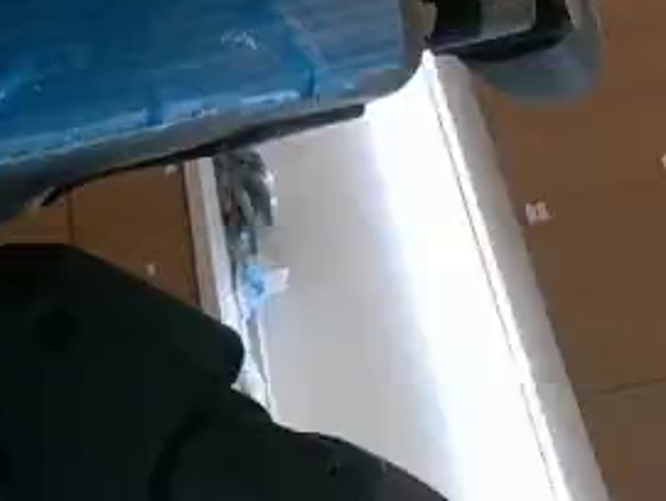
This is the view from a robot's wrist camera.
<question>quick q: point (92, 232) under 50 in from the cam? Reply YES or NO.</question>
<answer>NO.</answer>
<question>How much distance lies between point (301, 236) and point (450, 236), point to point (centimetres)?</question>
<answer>Close to 39 cm.</answer>
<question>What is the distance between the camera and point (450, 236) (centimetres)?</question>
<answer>About 247 cm from the camera.</answer>
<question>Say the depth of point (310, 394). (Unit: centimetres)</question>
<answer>Looks like 229 cm.</answer>
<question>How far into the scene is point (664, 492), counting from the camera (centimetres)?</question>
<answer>Depth: 163 cm.</answer>
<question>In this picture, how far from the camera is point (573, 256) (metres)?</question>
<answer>Point (573, 256) sits about 1.95 m away.</answer>
